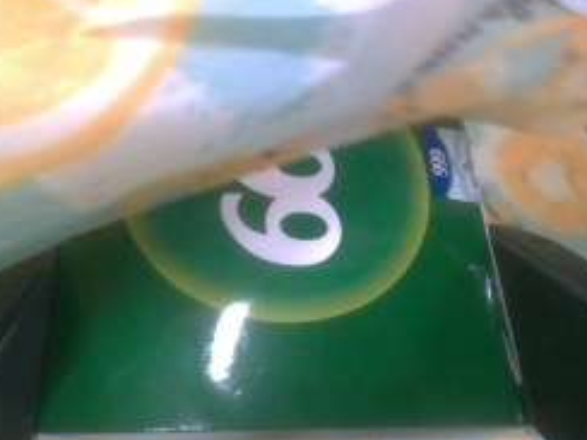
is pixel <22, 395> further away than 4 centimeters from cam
Yes
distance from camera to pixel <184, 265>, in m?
0.071 meters
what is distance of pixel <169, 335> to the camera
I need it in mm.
68 millimeters
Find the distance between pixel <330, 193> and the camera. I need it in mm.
80 millimeters
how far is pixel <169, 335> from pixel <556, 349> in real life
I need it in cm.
5.2 centimeters
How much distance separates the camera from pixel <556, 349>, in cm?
7.6 centimeters
